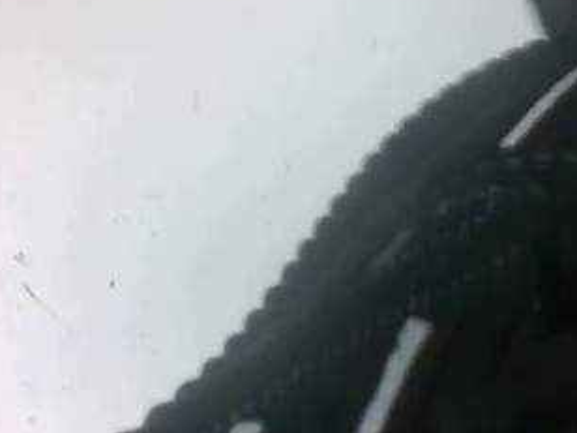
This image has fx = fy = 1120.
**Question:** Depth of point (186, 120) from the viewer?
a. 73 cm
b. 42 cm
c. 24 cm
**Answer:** b

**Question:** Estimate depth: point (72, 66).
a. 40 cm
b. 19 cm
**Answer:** a

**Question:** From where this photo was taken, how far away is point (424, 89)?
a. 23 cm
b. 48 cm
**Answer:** b

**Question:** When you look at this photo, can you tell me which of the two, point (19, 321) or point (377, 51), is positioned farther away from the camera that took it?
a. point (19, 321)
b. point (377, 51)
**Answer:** b

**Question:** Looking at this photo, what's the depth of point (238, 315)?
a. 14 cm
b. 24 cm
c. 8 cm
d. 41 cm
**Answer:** d

